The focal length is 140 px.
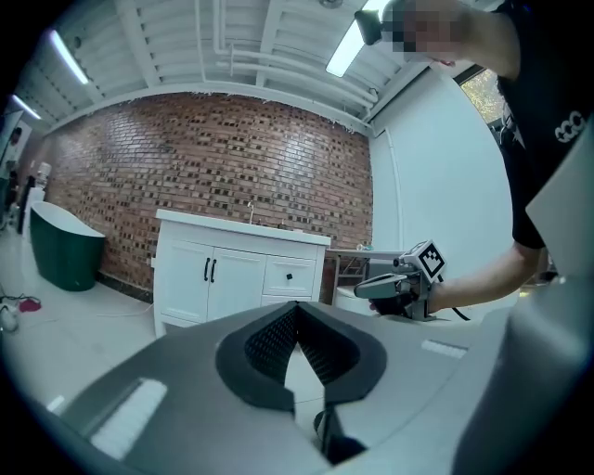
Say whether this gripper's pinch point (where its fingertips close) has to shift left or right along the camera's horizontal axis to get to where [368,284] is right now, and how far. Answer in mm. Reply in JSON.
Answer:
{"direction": "right", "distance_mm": 133}

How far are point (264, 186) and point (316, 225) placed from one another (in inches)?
24.89

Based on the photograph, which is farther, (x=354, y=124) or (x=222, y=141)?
(x=354, y=124)

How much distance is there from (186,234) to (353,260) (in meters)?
1.35

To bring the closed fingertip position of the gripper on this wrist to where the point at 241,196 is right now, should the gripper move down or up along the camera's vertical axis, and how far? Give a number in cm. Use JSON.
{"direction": "up", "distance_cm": 41.4}

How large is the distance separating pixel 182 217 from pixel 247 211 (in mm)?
625

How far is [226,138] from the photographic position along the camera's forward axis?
118.2 cm

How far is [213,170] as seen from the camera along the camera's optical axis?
1.13 m

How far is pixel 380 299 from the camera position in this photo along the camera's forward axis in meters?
0.26

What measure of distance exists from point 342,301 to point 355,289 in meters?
0.85

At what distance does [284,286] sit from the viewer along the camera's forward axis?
0.77 m

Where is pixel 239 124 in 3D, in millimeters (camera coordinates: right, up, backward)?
(-633, 1217, -1230)

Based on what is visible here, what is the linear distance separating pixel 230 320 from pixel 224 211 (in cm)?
126.9

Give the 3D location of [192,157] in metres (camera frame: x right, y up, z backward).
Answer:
(-1.029, 0.770, -1.073)

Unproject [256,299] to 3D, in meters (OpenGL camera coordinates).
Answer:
(-0.229, -0.353, -0.722)

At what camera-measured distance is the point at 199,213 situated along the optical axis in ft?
3.53

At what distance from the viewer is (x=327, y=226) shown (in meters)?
1.42

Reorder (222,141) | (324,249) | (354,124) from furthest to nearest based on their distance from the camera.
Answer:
(354,124) > (222,141) > (324,249)

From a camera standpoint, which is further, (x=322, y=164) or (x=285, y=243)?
(x=322, y=164)

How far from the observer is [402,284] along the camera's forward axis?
223 mm

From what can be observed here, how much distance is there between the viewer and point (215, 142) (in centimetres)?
114.7

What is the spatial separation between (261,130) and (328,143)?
31.84 inches

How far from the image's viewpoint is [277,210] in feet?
4.22

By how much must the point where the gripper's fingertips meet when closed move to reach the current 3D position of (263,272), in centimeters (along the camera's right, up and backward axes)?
(-20.0, -14.8, -63.5)

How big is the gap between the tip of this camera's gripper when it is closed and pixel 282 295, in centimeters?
72.0

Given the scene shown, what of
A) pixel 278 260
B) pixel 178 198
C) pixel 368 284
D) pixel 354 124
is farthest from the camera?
pixel 354 124
